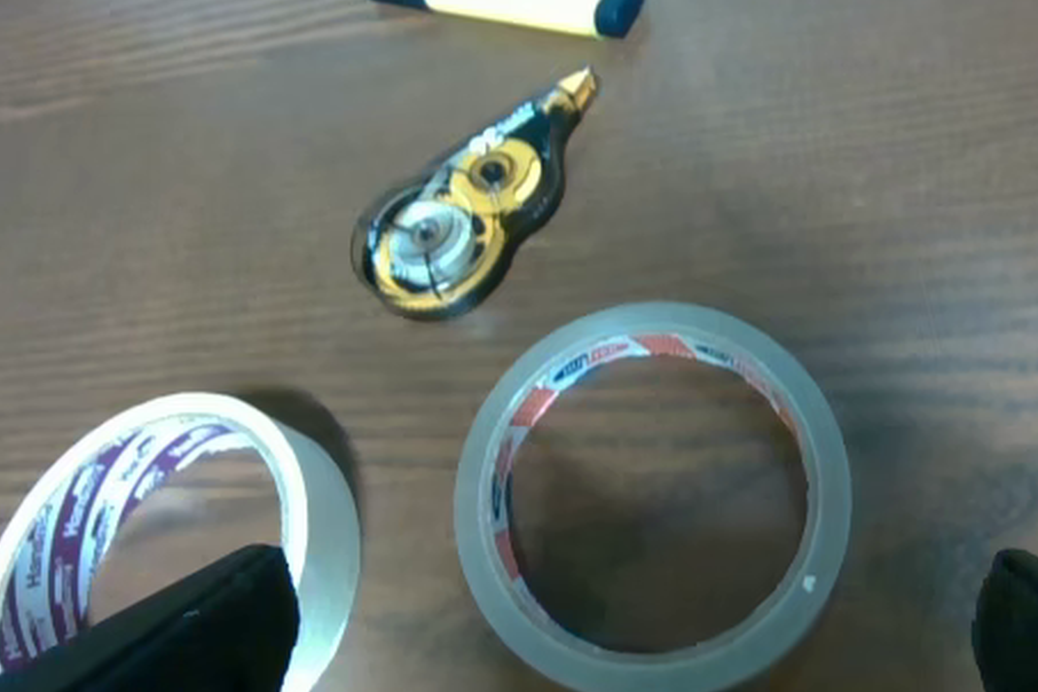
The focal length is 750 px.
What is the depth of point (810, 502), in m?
0.17
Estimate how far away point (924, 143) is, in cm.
21.4
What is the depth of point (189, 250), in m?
0.26
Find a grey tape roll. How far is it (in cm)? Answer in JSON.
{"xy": [647, 328], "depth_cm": 19.4}
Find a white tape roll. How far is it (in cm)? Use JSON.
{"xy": [189, 427], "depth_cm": 20.4}
